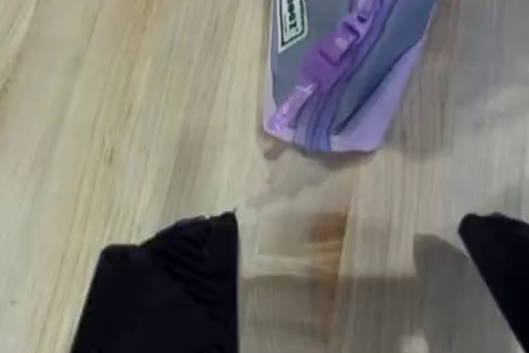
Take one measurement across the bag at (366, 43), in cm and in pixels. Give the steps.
Real span ≈ 8.5 cm
Endpoints: (270, 35), (421, 48)
Span in pixels = √((421 - 270)² + (48 - 35)²) = 152 px
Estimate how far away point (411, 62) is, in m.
0.276
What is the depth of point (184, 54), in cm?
31.5
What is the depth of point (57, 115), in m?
0.312
